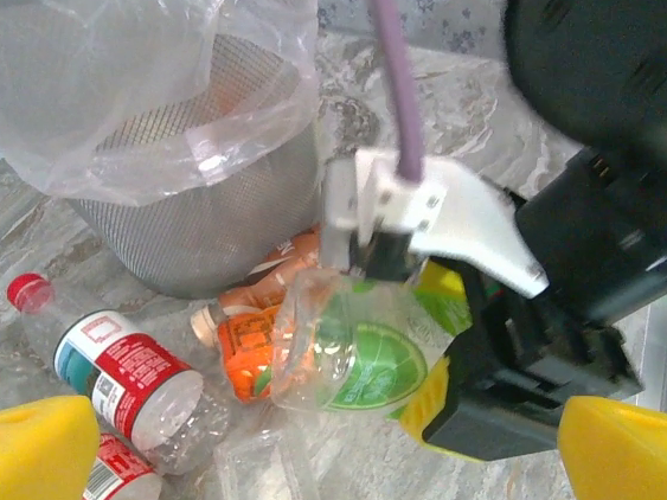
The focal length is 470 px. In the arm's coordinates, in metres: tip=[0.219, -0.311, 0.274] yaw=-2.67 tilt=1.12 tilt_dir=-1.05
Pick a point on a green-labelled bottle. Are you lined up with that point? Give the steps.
Green-labelled bottle: pixel (352, 360)
Going straight down, the gripper lands: below the image
Error right in the image ≈ 0.001 m
Error up in the image ≈ 0.055 m
Image right, in the arm's axes = (cos(yaw), sin(yaw)) = (cos(-2.67), sin(-2.67)) = (-0.891, -0.454)
Image up, in the arm's axes = (-sin(yaw), cos(yaw)) = (0.454, -0.891)
Move = error right × image right + error up × image up = 0.001 × (-0.891, -0.454) + 0.055 × (0.454, -0.891) = (0.024, -0.049) m
Goal = tip + move = (0.219, -0.311) + (0.024, -0.049) = (0.243, -0.360) m
Distance to move = √(0.024² + (-0.049)²) = 0.055 m
Lined up (within 0.02 m)? 0.055 ≥ 0.02, so no
